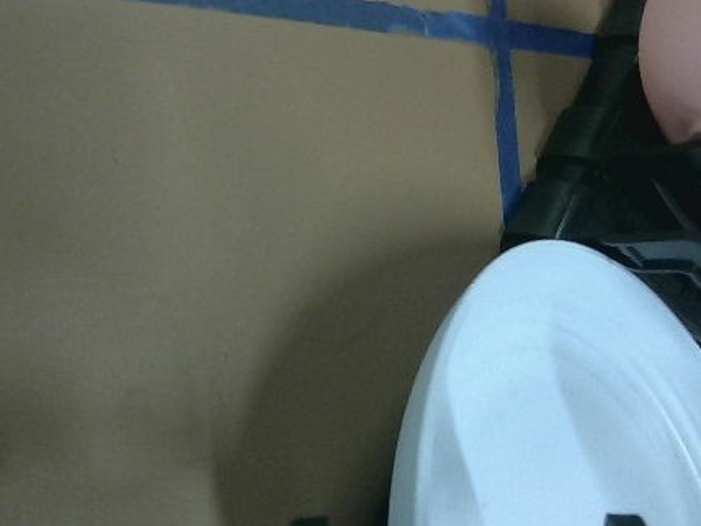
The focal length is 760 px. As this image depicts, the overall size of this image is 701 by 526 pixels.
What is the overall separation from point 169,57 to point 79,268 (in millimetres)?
59

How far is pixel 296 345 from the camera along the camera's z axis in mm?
215

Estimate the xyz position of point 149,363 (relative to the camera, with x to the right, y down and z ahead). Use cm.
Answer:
(-5.0, 2.5, 19.5)

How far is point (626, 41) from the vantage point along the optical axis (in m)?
0.274

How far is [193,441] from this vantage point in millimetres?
199

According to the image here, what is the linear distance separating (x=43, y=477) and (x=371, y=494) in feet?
0.299

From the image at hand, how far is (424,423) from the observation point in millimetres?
151

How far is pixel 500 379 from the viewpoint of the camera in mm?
215

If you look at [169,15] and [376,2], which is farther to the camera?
[376,2]

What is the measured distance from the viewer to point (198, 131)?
8.07 inches

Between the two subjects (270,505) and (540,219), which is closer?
(270,505)

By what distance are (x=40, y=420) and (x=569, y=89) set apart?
20.7 cm

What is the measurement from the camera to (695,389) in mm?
258

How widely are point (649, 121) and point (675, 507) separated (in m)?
0.135

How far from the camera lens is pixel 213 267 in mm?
205

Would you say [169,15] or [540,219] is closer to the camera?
[169,15]

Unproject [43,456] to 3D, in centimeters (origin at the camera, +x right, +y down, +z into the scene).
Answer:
(-7.1, 4.5, 18.1)

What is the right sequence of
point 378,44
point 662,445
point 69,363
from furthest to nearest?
1. point 662,445
2. point 378,44
3. point 69,363

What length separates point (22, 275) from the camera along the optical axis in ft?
0.596

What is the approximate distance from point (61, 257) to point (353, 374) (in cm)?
8.6

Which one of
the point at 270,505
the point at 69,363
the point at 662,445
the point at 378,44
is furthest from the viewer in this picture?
the point at 662,445

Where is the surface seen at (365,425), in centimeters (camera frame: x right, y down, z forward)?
(0.4, 4.9, 22.5)

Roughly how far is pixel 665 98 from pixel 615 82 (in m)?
0.035
